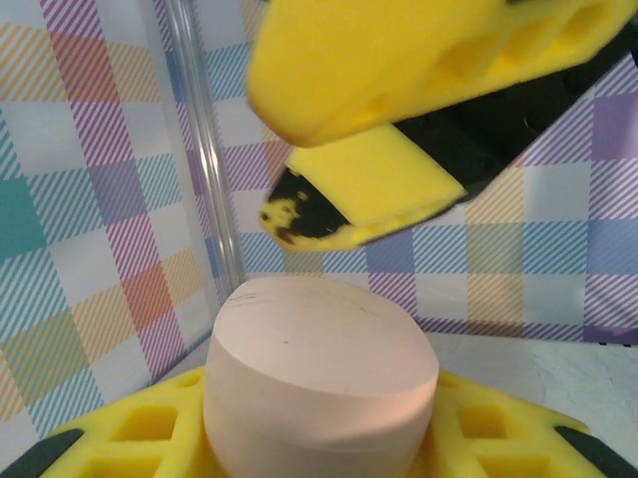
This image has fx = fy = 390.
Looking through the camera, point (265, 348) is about 56 mm away.
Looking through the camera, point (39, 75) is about 490 mm away.
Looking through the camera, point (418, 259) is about 702 mm away.
